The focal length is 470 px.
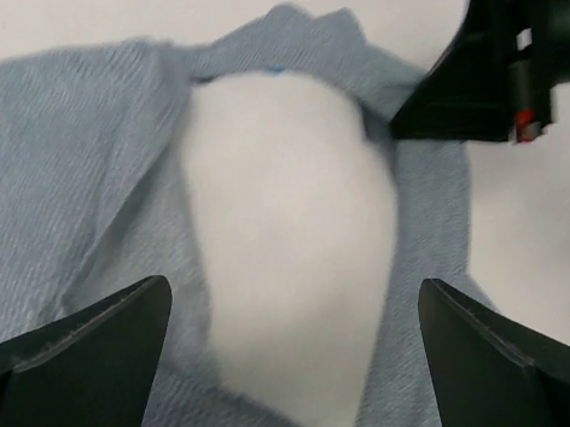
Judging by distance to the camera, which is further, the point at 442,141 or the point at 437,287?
the point at 442,141

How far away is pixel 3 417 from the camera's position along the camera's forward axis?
0.071m

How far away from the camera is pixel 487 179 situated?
0.431 metres

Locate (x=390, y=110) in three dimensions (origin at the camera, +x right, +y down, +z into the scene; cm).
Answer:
(7.0, -6.8, 30.0)

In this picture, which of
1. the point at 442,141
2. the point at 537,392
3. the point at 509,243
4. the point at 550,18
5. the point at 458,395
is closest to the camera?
the point at 537,392

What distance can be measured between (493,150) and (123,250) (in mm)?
371

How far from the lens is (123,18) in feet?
1.298

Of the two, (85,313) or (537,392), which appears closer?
(537,392)

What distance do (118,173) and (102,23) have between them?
0.802ft

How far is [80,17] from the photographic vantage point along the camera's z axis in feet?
1.269

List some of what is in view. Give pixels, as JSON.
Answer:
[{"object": "white pillow", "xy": [286, 214]}]

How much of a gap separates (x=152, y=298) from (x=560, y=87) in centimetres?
51.9

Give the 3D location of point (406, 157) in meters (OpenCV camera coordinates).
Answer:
(0.081, -0.038, 0.300)

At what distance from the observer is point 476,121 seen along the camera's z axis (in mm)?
271

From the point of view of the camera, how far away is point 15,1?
0.379 meters

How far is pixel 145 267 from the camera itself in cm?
20.3

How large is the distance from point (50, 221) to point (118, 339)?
99 mm

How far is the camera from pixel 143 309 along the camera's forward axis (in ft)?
0.420
